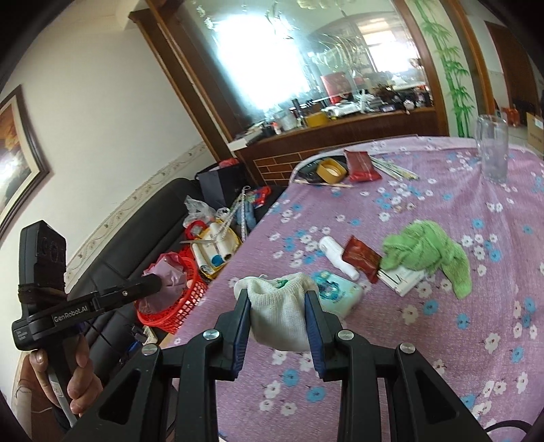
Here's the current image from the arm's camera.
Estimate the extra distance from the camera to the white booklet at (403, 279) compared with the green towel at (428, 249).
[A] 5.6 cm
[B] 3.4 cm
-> B
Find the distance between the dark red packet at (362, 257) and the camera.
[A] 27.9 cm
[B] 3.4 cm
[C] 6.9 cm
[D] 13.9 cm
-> A
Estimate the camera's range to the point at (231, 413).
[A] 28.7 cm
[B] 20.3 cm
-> B
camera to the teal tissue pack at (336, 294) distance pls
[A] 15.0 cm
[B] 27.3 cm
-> B
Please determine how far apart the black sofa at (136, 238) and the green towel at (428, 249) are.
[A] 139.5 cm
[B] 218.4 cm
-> A
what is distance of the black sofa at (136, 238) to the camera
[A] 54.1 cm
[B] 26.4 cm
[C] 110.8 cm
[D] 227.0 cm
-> C
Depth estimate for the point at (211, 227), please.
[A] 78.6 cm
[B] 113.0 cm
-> B
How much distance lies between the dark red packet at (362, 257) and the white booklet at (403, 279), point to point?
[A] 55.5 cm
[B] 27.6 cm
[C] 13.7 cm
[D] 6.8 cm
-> D
